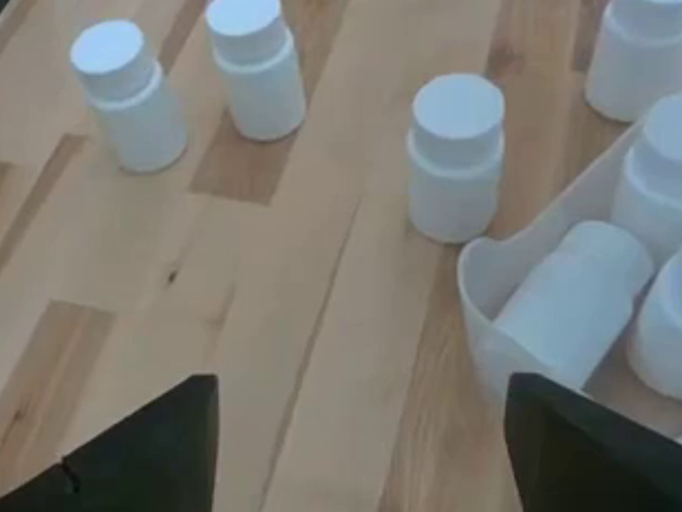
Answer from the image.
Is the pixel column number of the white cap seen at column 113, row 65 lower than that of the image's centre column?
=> yes
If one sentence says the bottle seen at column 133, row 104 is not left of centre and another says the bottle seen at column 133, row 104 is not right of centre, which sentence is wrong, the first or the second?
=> the first
